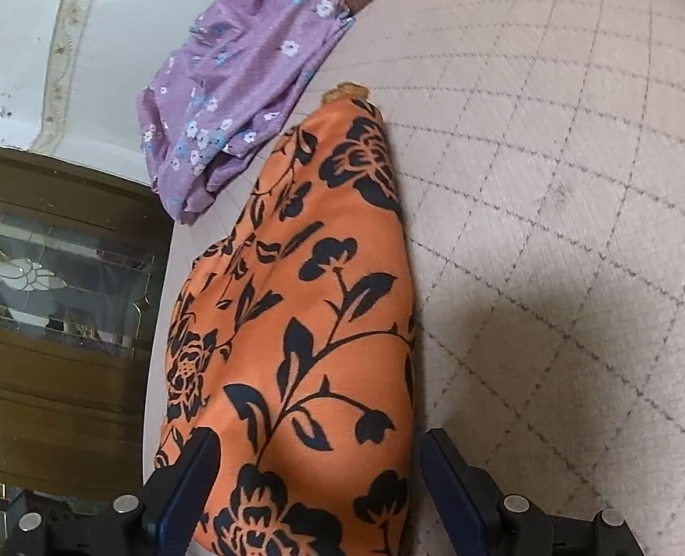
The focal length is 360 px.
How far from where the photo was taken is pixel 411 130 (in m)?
0.22

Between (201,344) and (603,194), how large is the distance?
25.8 cm

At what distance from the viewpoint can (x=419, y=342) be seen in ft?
0.54

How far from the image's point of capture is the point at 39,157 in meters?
0.83

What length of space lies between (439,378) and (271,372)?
0.07 meters

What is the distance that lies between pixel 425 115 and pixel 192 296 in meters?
0.24

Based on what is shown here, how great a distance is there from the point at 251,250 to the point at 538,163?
7.40 inches

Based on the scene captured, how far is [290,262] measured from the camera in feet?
0.59

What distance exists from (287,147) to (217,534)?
241mm

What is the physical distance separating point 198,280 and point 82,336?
2.706ft

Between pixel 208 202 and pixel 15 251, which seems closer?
pixel 208 202

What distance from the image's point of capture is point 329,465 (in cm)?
11.4

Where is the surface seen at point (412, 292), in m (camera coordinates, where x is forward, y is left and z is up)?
(0.164, -0.032, -0.006)

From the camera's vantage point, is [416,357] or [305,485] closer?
[305,485]

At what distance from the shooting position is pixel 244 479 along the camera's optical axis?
0.13 metres

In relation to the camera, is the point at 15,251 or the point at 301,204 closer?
the point at 301,204

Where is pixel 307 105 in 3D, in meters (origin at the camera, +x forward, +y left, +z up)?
(0.385, 0.037, 0.206)

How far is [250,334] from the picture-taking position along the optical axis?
17.3cm

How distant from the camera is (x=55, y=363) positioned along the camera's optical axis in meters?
0.73

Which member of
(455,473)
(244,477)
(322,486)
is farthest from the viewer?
(244,477)

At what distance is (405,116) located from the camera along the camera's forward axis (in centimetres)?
23.2

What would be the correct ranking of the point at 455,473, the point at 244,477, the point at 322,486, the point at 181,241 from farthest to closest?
the point at 181,241
the point at 244,477
the point at 322,486
the point at 455,473

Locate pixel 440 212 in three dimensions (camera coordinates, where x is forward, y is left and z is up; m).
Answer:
(0.183, -0.052, 0.036)
